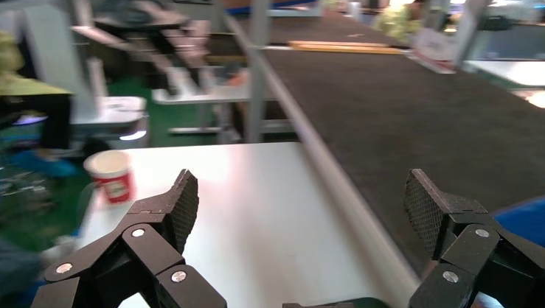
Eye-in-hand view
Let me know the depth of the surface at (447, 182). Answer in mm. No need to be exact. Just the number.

481

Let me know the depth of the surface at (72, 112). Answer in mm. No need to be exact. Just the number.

1638

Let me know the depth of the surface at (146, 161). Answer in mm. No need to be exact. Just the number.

817

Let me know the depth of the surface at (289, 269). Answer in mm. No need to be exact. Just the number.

566

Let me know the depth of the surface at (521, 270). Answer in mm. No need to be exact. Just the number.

89

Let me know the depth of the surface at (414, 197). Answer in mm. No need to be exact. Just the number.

140

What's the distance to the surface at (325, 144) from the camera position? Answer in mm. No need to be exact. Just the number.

546

